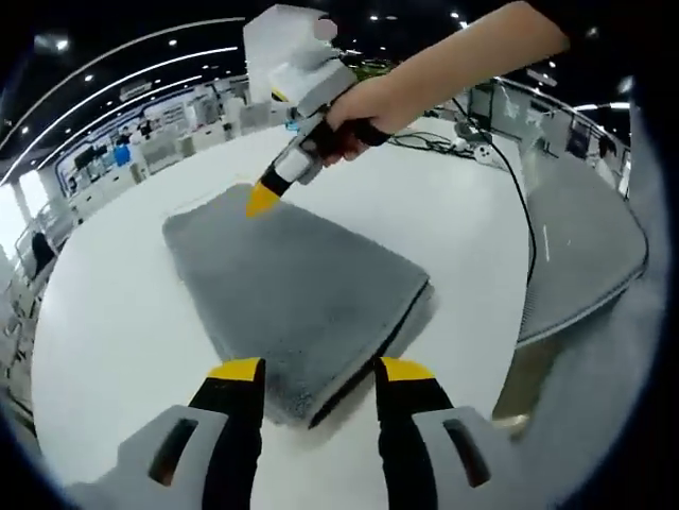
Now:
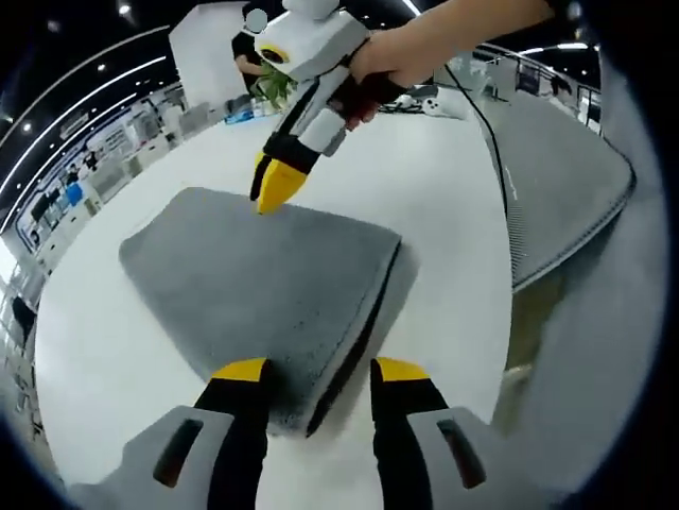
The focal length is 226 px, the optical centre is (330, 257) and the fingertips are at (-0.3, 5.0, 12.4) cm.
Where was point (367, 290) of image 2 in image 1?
[387, 318]
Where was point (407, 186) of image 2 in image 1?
[445, 230]
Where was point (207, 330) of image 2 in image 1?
[237, 317]
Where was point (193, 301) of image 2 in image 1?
[233, 290]
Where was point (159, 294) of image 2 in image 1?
[197, 274]
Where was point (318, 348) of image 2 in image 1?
[335, 358]
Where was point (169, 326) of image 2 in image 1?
[201, 306]
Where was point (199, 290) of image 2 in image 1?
[236, 280]
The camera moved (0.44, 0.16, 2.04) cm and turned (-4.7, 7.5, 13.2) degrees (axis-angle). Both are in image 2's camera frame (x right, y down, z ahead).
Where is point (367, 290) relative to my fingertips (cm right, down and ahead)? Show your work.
In image 1: (387, 318)
Lens distortion: small
Without the rotation = (387, 318) rotated by (4.7, -7.5, -13.2) degrees = (366, 287)
Disparity in y = 287 − 290 = -3 px, too small to triangulate
Depth ≈ 15.1 cm
Right of the camera = (x − centre x) × depth ÷ focal length = (367 − 330) × 15.1 ÷ 226 = 2.5 cm
Down from the camera = (y − centre y) × depth ÷ focal length = (290 − 257) × 15.1 ÷ 226 = 2.2 cm
Offset = (right, down, depth) − fingertips = (2.5, 2.2, 15.1) − (-0.3, 5.0, 12.4) = (2.8, -2.8, 2.7) cm
Between the fingers? no
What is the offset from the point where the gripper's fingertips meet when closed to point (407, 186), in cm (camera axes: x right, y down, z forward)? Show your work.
In image 1: (445, 230)
Lens distortion: small
Without the rotation = (445, 230) rotated by (4.7, -7.5, -13.2) degrees = (401, 192)
Disparity in x = 401 − 407 = -6 px, too small to triangulate
Depth ≈ 26.6 cm
Right of the camera ≈ 9.9 cm
Down from the camera ≈ -9.1 cm
Offset = (right, down, depth) − fingertips = (9.9, -9.1, 26.6) − (-0.3, 5.0, 12.4) = (10.2, -14.1, 14.2) cm
Between the fingers? no
